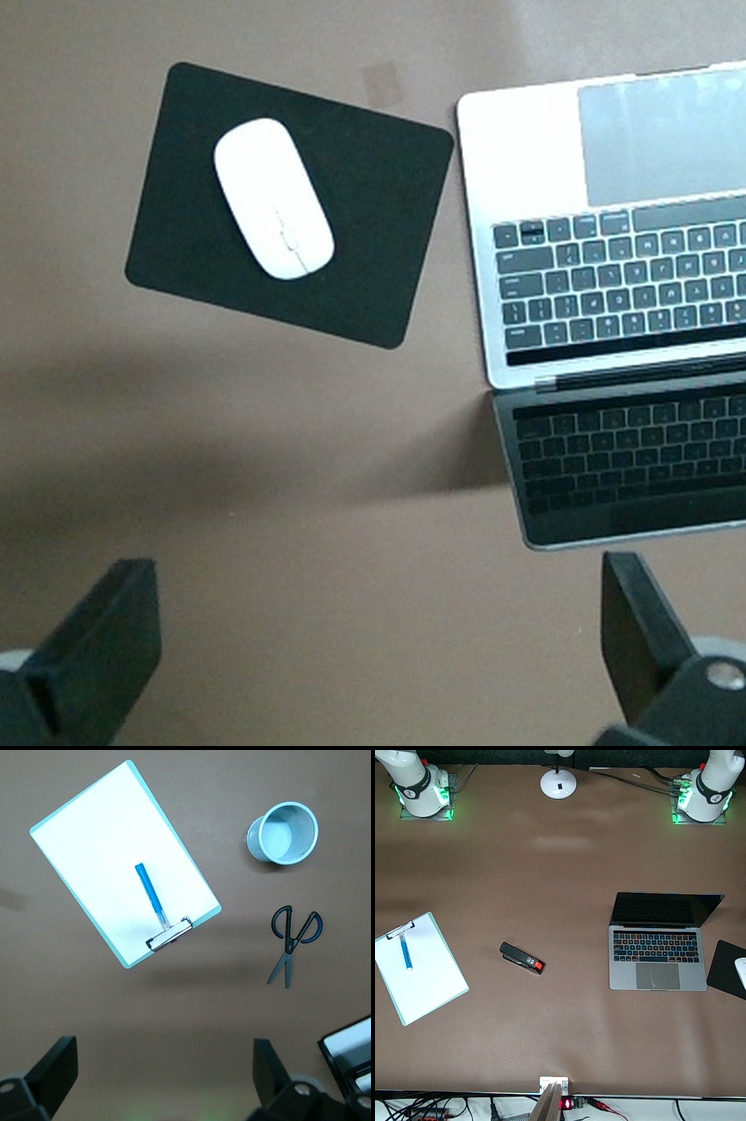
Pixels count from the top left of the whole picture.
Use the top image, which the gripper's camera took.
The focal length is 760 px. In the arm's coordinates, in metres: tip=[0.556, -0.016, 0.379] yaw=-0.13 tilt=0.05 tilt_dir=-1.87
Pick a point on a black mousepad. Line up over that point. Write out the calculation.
Black mousepad: pixel (384, 222)
Spot straight below the gripper: (421, 303)
Offset right in the image ~ -0.026 m
Offset up in the image ~ 0.059 m
Image right, in the arm's axes = (cos(yaw), sin(yaw)) = (cos(-0.13), sin(-0.13)) = (0.992, -0.130)
Image up, in the arm's axes = (-sin(yaw), cos(yaw)) = (0.130, 0.992)
Move = offset right * image right + offset up * image up = -0.026 * (0.992, -0.130) + 0.059 * (0.130, 0.992) = (-0.018, 0.062) m
Goal = tip + move = (0.556, -0.016) + (-0.018, 0.062) = (0.538, 0.046) m
Length of the move = sqrt((-0.018)**2 + 0.062**2) = 0.065 m
Lined up to begin with (within 0.02 m)? 0.065 >= 0.02, so no
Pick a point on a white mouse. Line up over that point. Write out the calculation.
White mouse: pixel (276, 197)
Spot straight below the gripper: (421, 303)
Offset right in the image ~ -0.097 m
Offset up in the image ~ 0.078 m
Image right, in the arm's axes = (cos(yaw), sin(yaw)) = (cos(-0.13), sin(-0.13)) = (0.992, -0.130)
Image up, in the arm's axes = (-sin(yaw), cos(yaw)) = (0.130, 0.992)
Move = offset right * image right + offset up * image up = -0.097 * (0.992, -0.130) + 0.078 * (0.130, 0.992) = (-0.086, 0.090) m
Goal = tip + move = (0.556, -0.016) + (-0.086, 0.090) = (0.470, 0.074) m
Length of the move = sqrt((-0.086)**2 + 0.090**2) = 0.124 m
Lined up to begin with (within 0.02 m)? 0.124 >= 0.02, so no
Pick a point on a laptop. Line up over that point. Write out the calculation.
Laptop: pixel (678, 232)
Spot straight below the gripper: (421, 303)
Offset right in the image ~ 0.183 m
Offset up in the image ~ 0.048 m
Image right, in the arm's axes = (cos(yaw), sin(yaw)) = (cos(-0.13), sin(-0.13)) = (0.992, -0.130)
Image up, in the arm's axes = (-sin(yaw), cos(yaw)) = (0.130, 0.992)
Move = offset right * image right + offset up * image up = 0.183 * (0.992, -0.130) + 0.048 * (0.130, 0.992) = (0.188, 0.024) m
Goal = tip + move = (0.556, -0.016) + (0.188, 0.024) = (0.744, 0.008) m
Length of the move = sqrt(0.188**2 + 0.024**2) = 0.190 m
Lined up to begin with (within 0.02 m)? 0.190 >= 0.02, so no
